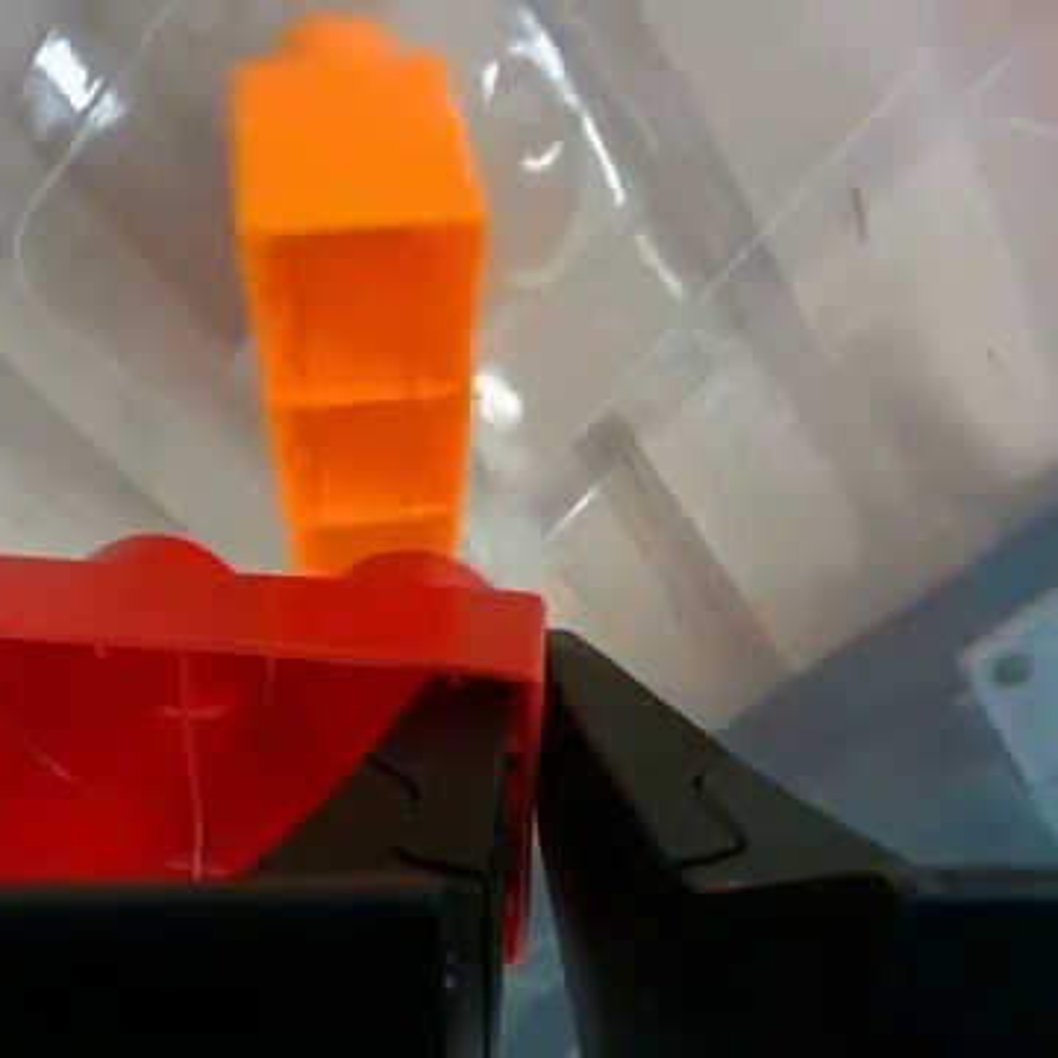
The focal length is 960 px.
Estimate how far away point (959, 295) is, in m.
0.207
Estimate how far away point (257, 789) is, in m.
0.103
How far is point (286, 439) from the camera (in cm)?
13.2
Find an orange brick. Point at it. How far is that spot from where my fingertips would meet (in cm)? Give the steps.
Where the fingertips would meet: at (537, 686), depth ≈ 10.9 cm
Orange brick: at (360, 310), depth ≈ 12.1 cm
Ahead = object depth − fingertip depth = 12.1 − 10.9 = 1.2 cm
Right of the fingertips ≈ -2.1 cm
Down from the fingertips ≈ -4.5 cm
Distance = √(ahead² + right² + down²) = √(1.2² + (-2.1)² + (-4.5)²) = 5.1 cm
